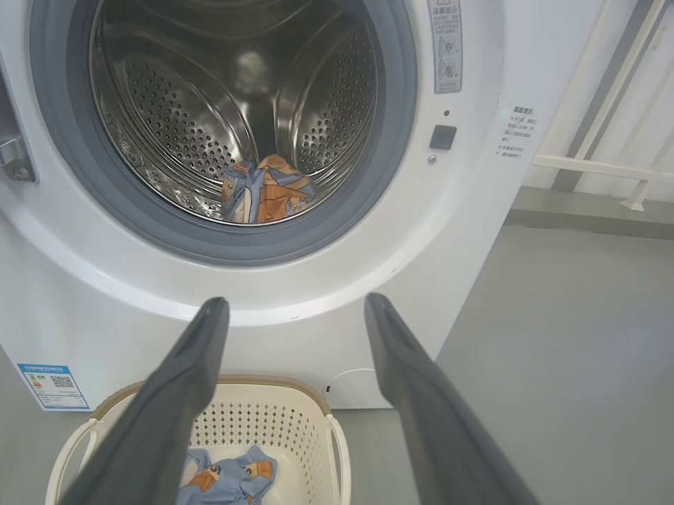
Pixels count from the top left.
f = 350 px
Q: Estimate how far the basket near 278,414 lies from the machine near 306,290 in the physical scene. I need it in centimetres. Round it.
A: 19 centimetres.
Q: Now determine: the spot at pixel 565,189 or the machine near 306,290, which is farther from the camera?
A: The spot at pixel 565,189.
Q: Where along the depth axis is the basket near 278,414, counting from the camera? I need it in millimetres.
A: 476 millimetres.
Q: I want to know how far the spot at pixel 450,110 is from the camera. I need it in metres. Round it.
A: 0.33 metres.
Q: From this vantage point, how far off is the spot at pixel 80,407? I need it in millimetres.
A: 459 millimetres.
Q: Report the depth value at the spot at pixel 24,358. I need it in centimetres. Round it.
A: 39 centimetres.
